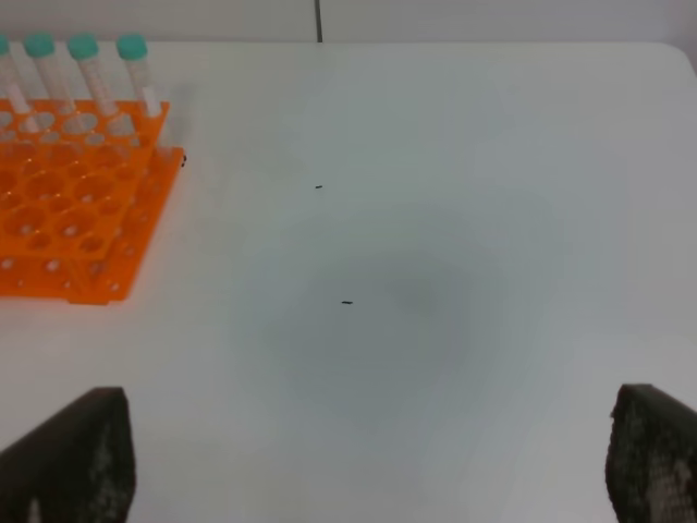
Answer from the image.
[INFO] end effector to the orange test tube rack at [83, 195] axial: 366 mm
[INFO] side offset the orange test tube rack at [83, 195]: Left 195 mm
